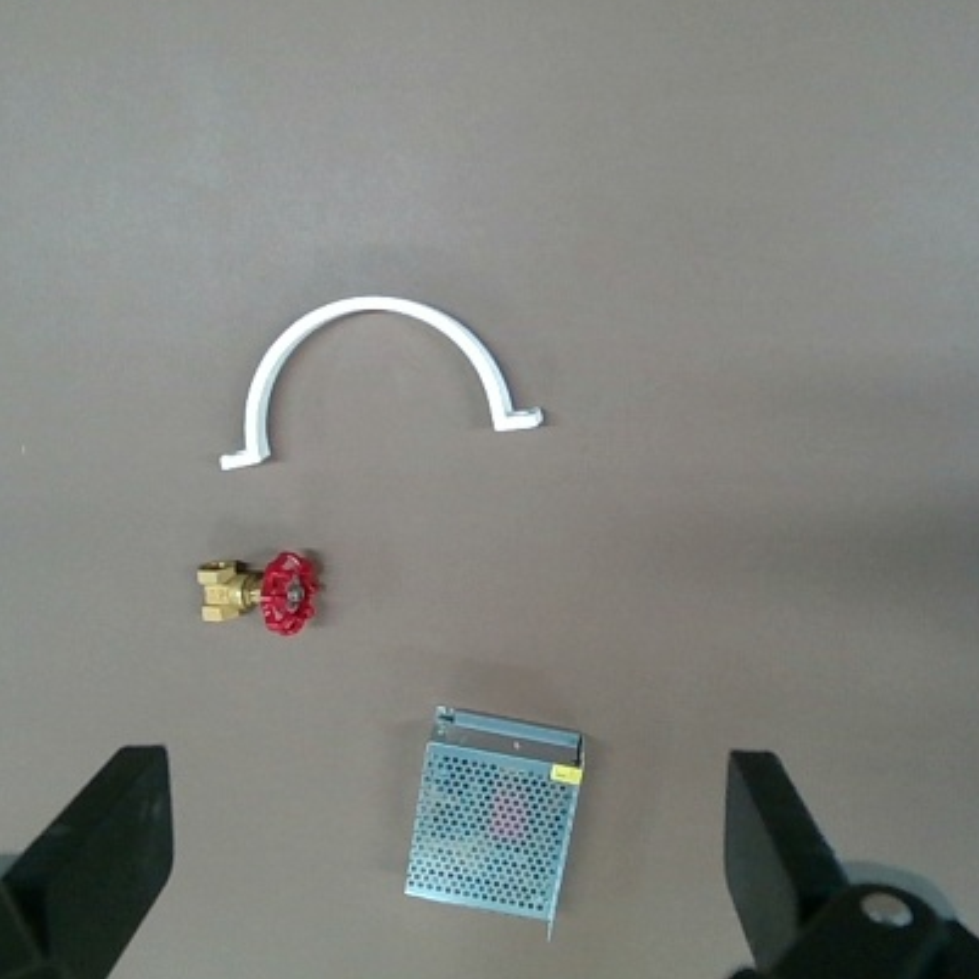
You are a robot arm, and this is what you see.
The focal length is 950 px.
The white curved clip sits 408 mm from the gripper's fingertips.
